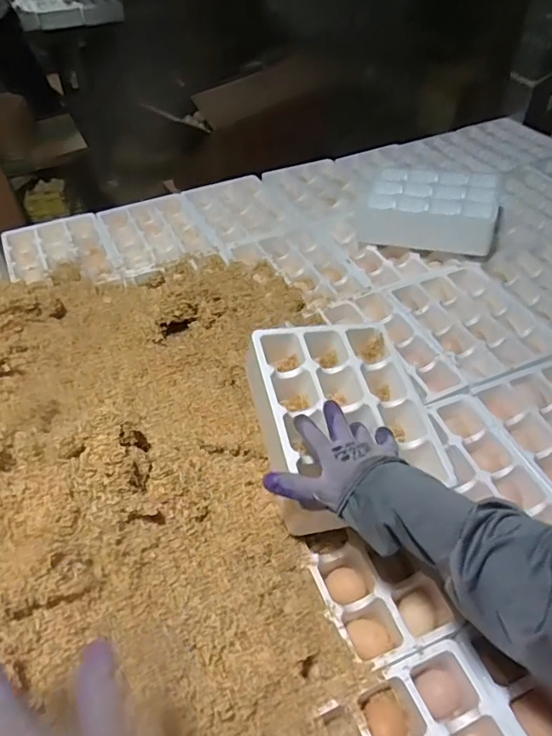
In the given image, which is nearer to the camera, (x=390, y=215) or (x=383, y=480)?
(x=383, y=480)

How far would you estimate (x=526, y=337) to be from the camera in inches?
31.95

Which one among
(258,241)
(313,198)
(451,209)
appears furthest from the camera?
(313,198)

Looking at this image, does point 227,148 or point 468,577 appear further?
point 227,148

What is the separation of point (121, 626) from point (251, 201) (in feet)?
2.880

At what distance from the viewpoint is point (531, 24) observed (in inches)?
45.84

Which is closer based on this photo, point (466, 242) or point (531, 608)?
point (531, 608)

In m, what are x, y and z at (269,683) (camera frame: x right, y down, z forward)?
(-0.006, 0.286, 0.471)

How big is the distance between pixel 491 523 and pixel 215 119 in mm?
1748

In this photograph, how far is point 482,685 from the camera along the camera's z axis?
488 mm

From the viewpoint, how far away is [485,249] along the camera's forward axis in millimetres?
915

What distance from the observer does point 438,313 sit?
2.770ft

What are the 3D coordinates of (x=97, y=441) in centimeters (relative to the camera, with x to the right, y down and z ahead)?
(-17.0, 7.0, 49.4)

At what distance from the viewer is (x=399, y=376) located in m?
0.648

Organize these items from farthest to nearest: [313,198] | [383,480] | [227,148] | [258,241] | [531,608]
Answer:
1. [227,148]
2. [313,198]
3. [258,241]
4. [383,480]
5. [531,608]

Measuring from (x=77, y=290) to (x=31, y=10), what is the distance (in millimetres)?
1871

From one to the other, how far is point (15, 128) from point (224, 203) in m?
1.017

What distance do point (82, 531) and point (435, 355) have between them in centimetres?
54.0

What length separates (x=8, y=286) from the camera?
2.460ft

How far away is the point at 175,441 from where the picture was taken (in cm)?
61.1

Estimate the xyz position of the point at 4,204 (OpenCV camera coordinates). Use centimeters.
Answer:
(-79.2, -47.9, 151.7)

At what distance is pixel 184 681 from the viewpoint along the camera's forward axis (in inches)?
17.09

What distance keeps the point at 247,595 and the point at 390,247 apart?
680mm
